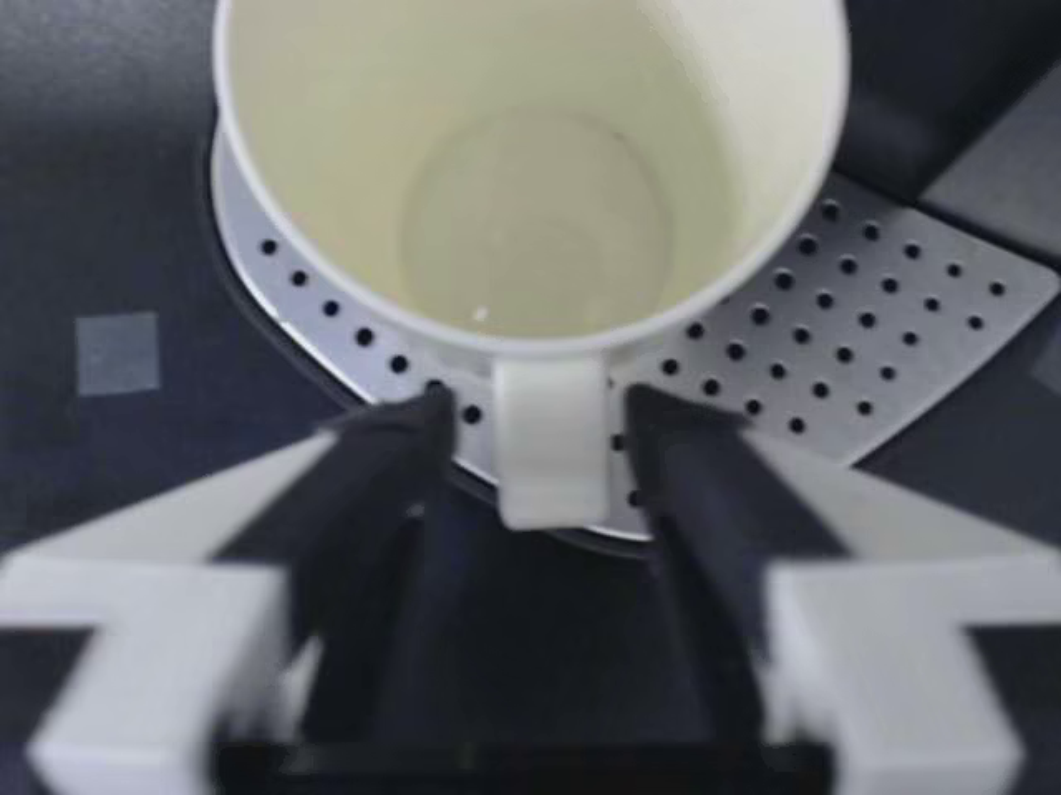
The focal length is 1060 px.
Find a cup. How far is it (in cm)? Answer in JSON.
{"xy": [539, 181], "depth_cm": 20.2}
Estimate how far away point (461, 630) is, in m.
0.238
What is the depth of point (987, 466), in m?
0.241
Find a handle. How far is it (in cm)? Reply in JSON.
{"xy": [551, 401], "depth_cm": 13.4}
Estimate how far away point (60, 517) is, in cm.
24.3
